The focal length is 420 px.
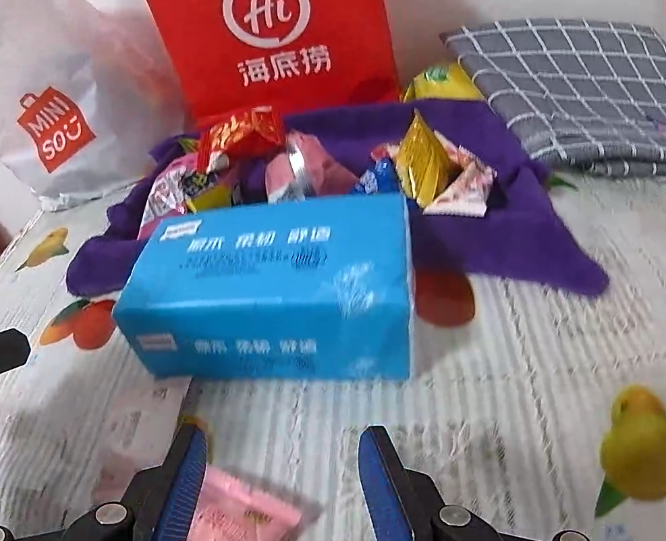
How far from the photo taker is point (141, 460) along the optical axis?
0.554 ft

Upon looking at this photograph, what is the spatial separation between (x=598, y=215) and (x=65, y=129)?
0.537 m

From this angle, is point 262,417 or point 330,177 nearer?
point 262,417

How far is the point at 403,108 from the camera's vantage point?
1.298 feet

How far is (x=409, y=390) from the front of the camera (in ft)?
0.654

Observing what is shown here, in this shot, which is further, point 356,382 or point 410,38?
point 410,38

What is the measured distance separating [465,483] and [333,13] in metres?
0.397

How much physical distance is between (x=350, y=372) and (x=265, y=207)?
4.14 inches

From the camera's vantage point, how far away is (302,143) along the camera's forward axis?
297mm

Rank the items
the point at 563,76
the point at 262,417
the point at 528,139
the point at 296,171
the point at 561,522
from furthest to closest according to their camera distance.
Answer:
the point at 563,76
the point at 528,139
the point at 296,171
the point at 262,417
the point at 561,522

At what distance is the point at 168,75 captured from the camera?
1.452ft

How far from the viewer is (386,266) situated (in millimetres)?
184

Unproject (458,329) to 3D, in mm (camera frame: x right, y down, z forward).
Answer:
(71, 31, 225)

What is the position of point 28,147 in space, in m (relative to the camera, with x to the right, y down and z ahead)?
(-0.366, -0.170, 0.398)

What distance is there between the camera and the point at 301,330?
0.188 metres

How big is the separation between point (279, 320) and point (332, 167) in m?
0.156

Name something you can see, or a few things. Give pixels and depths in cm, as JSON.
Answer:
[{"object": "white Miniso bag", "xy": [37, 107], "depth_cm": 36.0}, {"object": "folded grey checked cloth", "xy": [590, 87], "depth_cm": 36.8}, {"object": "red paper bag", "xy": [273, 6], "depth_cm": 34.5}, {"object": "blue tissue pack", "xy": [280, 296], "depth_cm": 18.2}, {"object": "purple cloth", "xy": [509, 229], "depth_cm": 23.5}]

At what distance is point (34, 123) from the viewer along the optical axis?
14.89 inches
